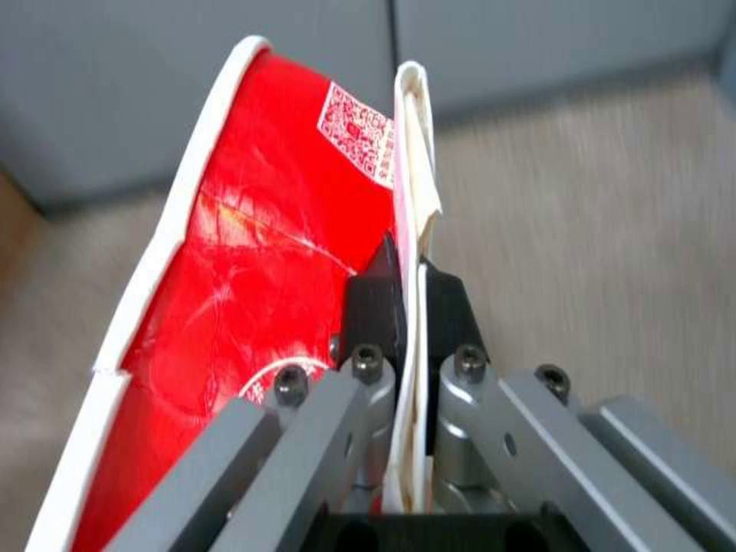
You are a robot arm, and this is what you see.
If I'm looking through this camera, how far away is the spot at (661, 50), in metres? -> 0.435 m.
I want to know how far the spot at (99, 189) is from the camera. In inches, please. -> 19.8 in.
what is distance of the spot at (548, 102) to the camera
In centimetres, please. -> 46.6 cm.
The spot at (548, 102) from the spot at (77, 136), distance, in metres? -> 0.581 m.
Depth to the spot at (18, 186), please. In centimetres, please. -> 49.6 cm.
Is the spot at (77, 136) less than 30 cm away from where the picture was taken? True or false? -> False.
